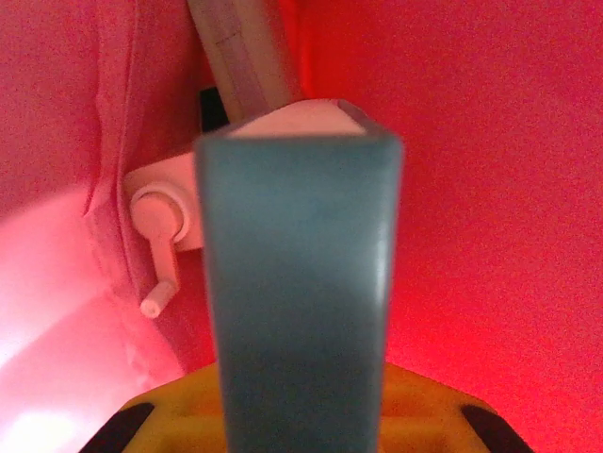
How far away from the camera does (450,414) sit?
2.39 inches

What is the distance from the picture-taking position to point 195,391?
7.0cm

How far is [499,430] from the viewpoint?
0.06 m

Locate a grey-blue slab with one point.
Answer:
(297,283)

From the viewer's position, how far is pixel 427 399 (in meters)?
0.07

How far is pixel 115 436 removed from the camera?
55mm

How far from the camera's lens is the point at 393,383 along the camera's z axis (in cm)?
7.2

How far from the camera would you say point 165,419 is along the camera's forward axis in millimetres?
59
